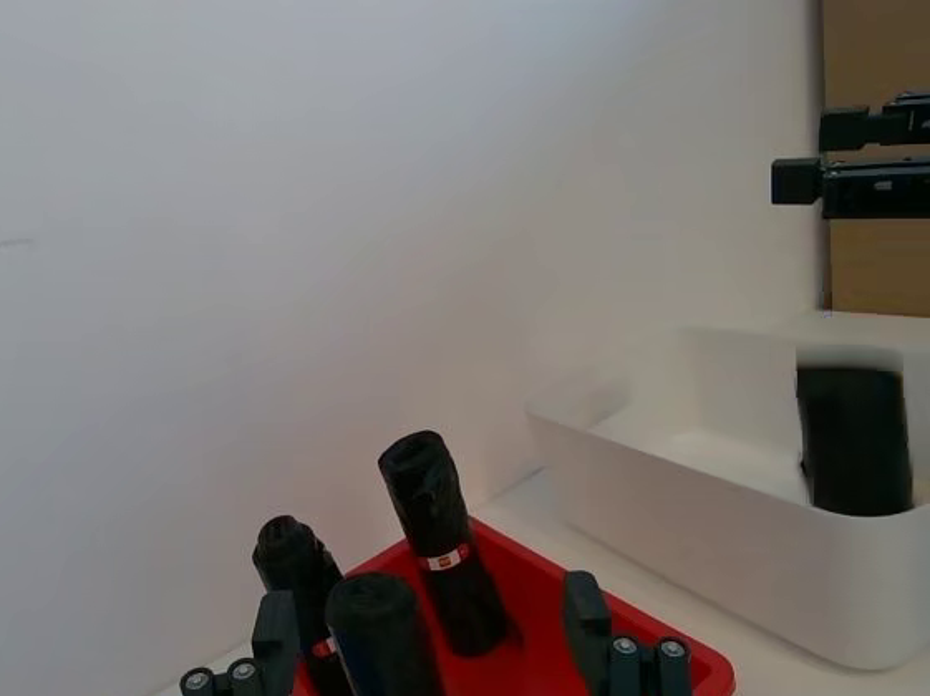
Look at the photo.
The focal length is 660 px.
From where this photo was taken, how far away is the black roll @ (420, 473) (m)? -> 0.393 meters
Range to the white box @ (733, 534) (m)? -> 0.383 meters
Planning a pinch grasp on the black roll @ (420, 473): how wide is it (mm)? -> 37 millimeters
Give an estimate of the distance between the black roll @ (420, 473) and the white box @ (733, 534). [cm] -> 18.8 centimeters
